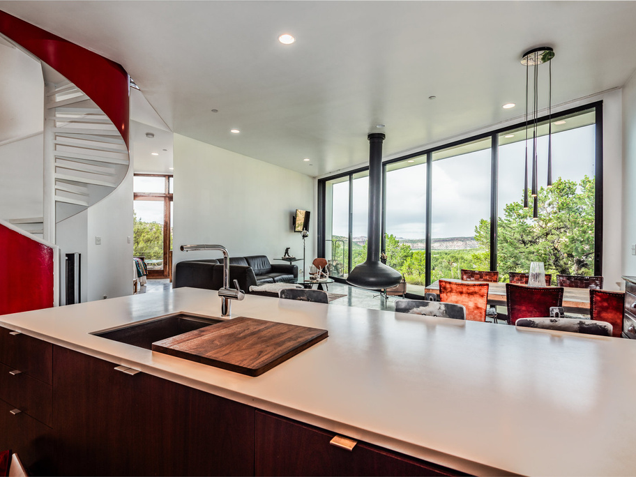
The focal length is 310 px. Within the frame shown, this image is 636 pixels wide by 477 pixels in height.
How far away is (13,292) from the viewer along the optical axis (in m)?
2.89

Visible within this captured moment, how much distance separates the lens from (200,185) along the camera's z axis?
18.8 feet

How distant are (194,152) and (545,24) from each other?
16.7 feet

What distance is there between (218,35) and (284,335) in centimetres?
266

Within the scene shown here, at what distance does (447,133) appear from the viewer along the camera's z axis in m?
5.06

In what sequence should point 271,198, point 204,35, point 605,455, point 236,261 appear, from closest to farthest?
point 605,455 → point 204,35 → point 236,261 → point 271,198

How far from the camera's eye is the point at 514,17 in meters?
2.42

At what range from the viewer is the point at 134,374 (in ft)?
3.06

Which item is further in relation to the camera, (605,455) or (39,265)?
(39,265)

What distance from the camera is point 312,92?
12.1 feet

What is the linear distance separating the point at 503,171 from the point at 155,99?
4882 millimetres

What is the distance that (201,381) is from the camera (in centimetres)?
81

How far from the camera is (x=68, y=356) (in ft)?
3.68

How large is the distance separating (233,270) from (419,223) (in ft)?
11.3

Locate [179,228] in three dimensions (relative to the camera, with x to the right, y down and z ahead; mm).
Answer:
(-2369, -172, 5293)

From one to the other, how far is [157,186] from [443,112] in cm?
760

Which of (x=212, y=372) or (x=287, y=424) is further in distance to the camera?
(x=212, y=372)

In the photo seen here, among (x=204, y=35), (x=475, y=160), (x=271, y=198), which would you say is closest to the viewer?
(x=204, y=35)

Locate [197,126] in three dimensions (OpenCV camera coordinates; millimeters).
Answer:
(-1911, -1772, 4918)

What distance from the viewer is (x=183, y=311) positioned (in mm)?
1604

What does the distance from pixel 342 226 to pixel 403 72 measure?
505 cm

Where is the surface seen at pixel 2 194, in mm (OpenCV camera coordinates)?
(-3776, -521, 3652)

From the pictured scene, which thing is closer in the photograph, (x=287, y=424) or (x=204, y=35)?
(x=287, y=424)
